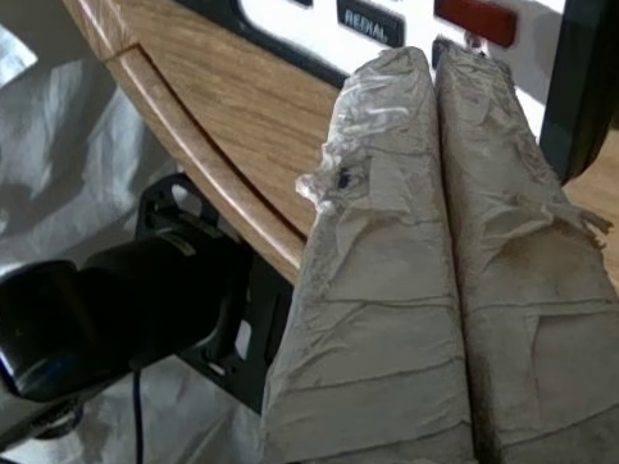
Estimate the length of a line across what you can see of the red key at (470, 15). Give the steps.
True span: about 1.5 cm
Edge pixels: (435, 0), (515, 34)
Span in pixels = sqrt((515 - 435)^2 + (34 - 0)^2) = 87 px
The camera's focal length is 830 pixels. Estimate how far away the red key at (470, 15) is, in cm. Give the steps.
Depth = focal length * true span / span in pixels = 830 * 1.5 / 87 = 14.3 cm
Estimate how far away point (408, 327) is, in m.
0.081
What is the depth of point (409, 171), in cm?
9.9
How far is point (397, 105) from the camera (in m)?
0.111
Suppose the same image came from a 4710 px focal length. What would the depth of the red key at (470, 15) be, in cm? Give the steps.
Depth = focal length * true span / span in pixels = 4710 * 1.5 / 87 = 81.2 cm
